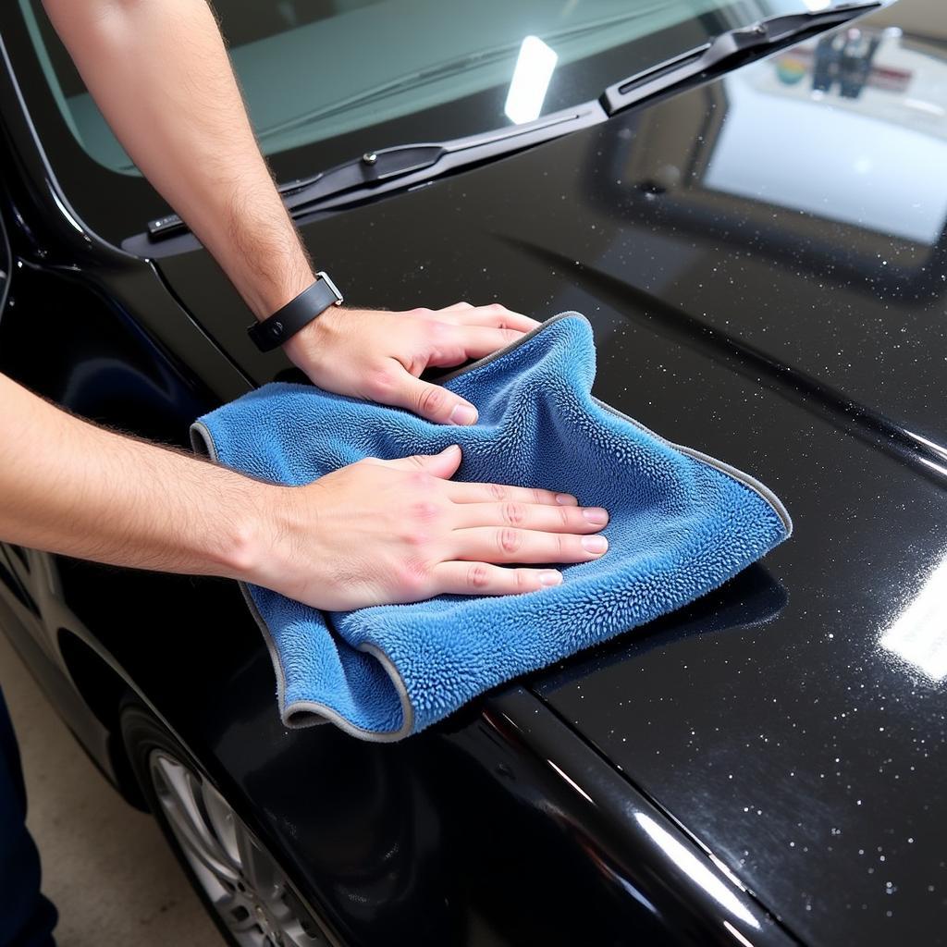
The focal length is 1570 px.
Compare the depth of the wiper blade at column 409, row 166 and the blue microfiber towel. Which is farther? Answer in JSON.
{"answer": "wiper blade"}

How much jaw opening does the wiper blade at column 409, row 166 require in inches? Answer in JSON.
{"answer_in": 1.1}

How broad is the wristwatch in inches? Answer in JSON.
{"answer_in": 0.7}

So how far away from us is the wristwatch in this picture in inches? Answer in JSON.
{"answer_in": 38.7}

